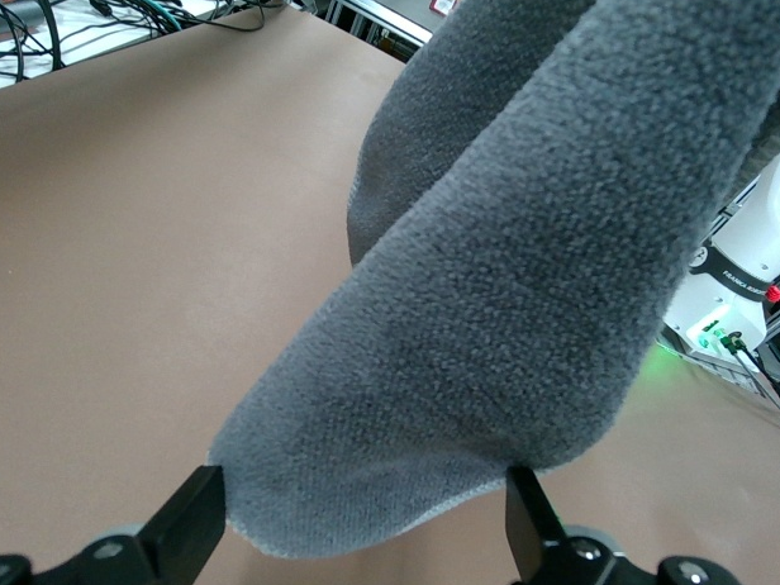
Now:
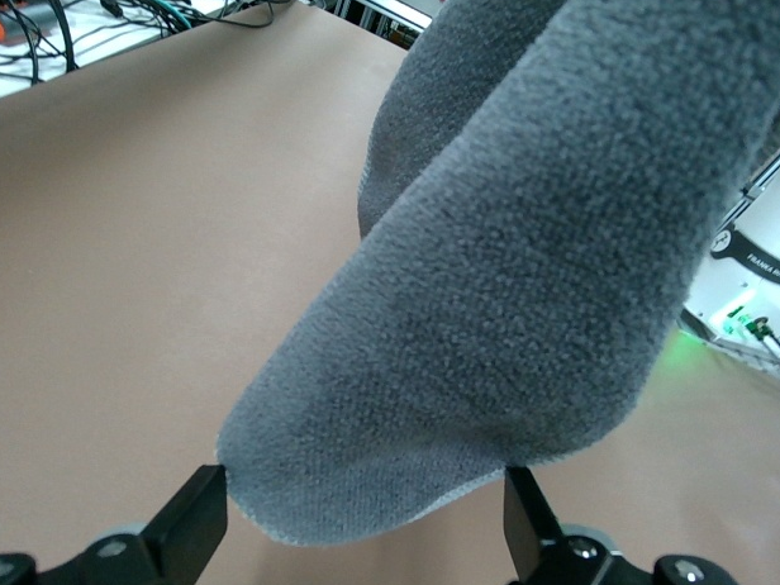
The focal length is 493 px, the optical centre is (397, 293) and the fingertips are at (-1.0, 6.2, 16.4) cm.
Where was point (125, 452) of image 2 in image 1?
[104, 457]
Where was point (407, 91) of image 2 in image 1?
[397, 113]
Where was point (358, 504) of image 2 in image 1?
[348, 518]
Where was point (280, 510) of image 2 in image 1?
[272, 525]
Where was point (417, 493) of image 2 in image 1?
[405, 507]
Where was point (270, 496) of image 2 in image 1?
[262, 512]
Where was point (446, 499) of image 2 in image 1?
[433, 513]
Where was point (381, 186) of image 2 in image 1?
[370, 201]
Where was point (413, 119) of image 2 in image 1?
[402, 140]
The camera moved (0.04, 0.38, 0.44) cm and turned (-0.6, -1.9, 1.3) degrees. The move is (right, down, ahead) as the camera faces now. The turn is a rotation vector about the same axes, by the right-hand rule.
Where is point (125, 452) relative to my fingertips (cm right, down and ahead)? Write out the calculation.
Same point in image 1: (104, 457)
Lens distortion: small
Without the rotation = (104, 457) rotated by (0.6, 1.9, -1.3) degrees = (130, 455)
Parallax in x = 130 − 125 = 5 px, too small to triangulate
Depth ≈ 32.4 cm
Right of the camera ≈ -18.1 cm
Down from the camera ≈ 10.6 cm
Offset = (right, down, depth) − fingertips = (-18.1, 10.6, 32.4) − (-1.0, 6.2, 16.4) = (-17.1, 4.4, 16.0) cm
If I closed now, would that point be between the fingertips? no
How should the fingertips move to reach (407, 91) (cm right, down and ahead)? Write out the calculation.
Same point in image 1: (397, 113)
Lens distortion: small
Without the rotation = (397, 113) rotated by (0.6, 1.9, -1.3) degrees = (409, 107)
Parallax in y = 107 − 91 = 16 px
Pixels from centre = 107 − 293 = -186 px
Depth = (focal length × move down − pixels from centre × move ahead) / parallax = (493 × 0.38 − (-186) × 0.44) / 16 = (187.34 − (-81.84)) / 16 = 269.18 / 16 = 16.8 cm
Right of the camera = (x − centre x) × depth / focal length = (407 − 397) × 16.8 / 493 = 0.3 cm
Down from the camera = (y − centre y) × depth / focal length = (91 − 293) × 16.8 / 493 = -6.9 cm
Offset = (right, down, depth) − fingertips = (0.3, -6.9, 16.8) − (-1.0, 6.2, 16.4) = (1.3, -13.1, 0.4) cm
If I closed now, would that point be between the fingertips? no
